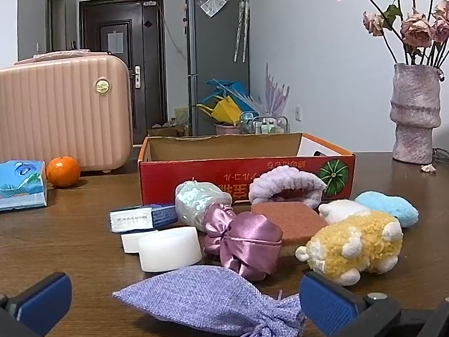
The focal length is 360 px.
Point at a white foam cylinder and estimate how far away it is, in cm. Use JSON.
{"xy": [174, 248], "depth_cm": 32.1}
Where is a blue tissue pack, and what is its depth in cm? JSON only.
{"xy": [6, 185], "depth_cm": 50.0}
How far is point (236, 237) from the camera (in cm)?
32.1
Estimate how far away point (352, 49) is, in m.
1.364
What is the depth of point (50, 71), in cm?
63.2
